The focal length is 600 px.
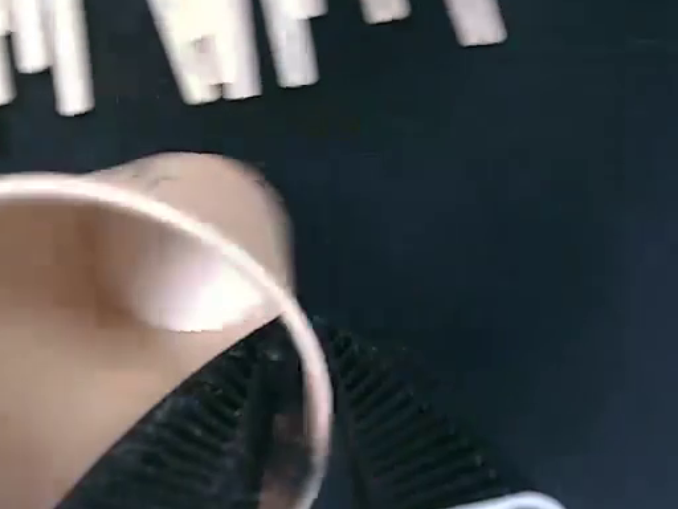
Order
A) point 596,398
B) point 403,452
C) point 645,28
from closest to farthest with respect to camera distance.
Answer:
point 403,452 < point 645,28 < point 596,398

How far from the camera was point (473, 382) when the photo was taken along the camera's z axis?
26.3 cm

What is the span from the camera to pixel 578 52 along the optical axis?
22.3 cm

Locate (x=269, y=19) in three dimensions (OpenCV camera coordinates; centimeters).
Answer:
(-2.2, -7.5, 19.3)

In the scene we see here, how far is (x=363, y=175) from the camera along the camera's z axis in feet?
0.718

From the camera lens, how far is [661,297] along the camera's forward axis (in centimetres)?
27.1

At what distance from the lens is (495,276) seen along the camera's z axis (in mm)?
248

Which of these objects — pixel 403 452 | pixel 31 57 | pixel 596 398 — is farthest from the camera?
pixel 596 398

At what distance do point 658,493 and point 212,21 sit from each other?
1.012 feet

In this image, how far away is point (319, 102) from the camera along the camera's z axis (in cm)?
20.6

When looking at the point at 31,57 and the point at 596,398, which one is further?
the point at 596,398

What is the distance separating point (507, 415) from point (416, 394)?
0.180m

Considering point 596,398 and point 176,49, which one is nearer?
point 176,49

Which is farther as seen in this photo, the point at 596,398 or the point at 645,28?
the point at 596,398

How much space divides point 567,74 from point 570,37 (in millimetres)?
13

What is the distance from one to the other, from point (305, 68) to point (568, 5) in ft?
0.323

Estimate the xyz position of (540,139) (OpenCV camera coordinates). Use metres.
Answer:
(0.078, -0.044, 0.231)

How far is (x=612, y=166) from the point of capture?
0.243 meters

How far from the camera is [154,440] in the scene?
98 millimetres

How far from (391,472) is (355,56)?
5.93 inches

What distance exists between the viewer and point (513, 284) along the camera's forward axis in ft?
0.823

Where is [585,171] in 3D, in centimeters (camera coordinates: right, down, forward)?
(9.9, -3.3, 24.1)
